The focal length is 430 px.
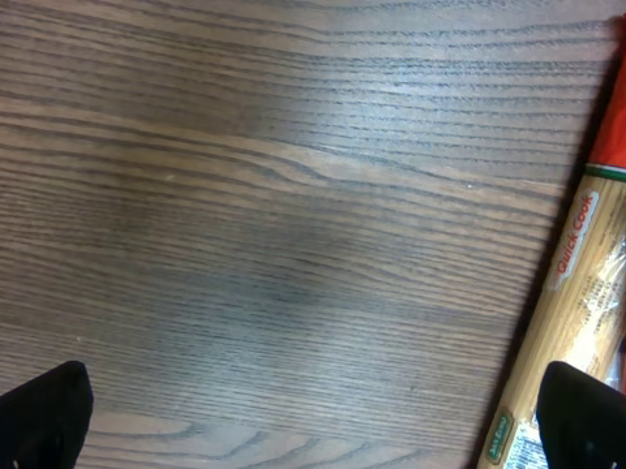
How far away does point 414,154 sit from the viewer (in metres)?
0.205

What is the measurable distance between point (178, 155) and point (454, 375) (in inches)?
7.45

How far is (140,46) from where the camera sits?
0.616 ft

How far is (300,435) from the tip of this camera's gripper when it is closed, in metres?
0.171

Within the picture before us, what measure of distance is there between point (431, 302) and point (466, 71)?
116 mm

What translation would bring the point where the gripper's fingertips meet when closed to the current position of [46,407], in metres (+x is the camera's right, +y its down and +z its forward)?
(-0.049, -0.001, -0.016)

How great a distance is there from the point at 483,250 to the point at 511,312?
0.040m

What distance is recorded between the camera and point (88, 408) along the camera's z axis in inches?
3.74

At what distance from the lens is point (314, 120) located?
19.9cm

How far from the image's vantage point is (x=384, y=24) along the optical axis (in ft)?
0.623

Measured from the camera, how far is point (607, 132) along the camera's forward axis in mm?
194

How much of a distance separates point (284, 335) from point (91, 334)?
0.337 ft

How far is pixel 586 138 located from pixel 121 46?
0.731 feet

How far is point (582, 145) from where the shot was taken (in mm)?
207

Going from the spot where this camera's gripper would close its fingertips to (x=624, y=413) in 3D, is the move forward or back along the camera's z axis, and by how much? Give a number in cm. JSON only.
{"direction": "back", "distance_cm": 2.7}

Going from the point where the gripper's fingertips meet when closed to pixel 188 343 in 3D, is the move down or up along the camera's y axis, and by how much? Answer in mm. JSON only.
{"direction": "down", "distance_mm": 25}

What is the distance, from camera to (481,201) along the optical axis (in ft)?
0.698

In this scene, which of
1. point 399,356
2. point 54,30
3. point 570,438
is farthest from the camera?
point 399,356

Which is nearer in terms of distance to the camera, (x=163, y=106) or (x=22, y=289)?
(x=163, y=106)

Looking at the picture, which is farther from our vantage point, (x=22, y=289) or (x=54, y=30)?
(x=22, y=289)

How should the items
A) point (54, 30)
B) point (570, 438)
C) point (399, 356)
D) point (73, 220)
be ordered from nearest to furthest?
point (570, 438) → point (54, 30) → point (73, 220) → point (399, 356)

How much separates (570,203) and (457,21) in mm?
107

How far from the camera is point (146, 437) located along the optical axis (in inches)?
9.49

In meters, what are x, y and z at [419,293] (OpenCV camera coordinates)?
(0.056, 0.031, 0.224)

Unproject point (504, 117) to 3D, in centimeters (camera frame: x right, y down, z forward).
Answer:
(9.1, -5.6, 20.2)

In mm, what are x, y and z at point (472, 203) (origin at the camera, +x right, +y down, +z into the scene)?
(80, -15, 213)
